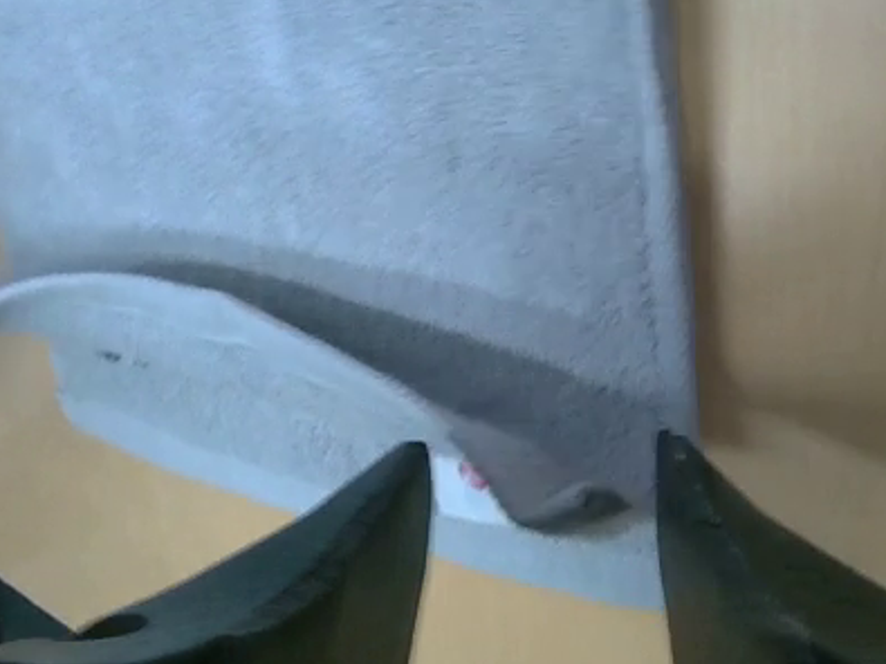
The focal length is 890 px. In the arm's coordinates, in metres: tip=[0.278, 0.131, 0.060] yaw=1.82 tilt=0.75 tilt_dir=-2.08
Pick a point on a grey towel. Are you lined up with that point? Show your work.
Grey towel: at (346, 90)
Going straight down, the gripper lands at: (626, 399)
Gap right in the picture ≈ -0.061 m
Gap up in the picture ≈ 0.056 m
Picture right, in the arm's axes = (cos(yaw), sin(yaw)) = (cos(1.82), sin(1.82)) = (-0.247, 0.969)
Picture up, in the arm's axes = (-sin(yaw), cos(yaw)) = (-0.969, -0.247)
Move = gap right * picture right + gap up * picture up = -0.061 * (-0.247, 0.969) + 0.056 * (-0.969, -0.247) = (-0.039, -0.073) m
New position = tip + move = (0.278, 0.131) + (-0.039, -0.073) = (0.239, 0.058) m
Length of the move = sqrt((-0.039)^2 + (-0.073)^2) = 0.083 m
Lined up (within 0.02 m)? 0.083 >= 0.02, so no
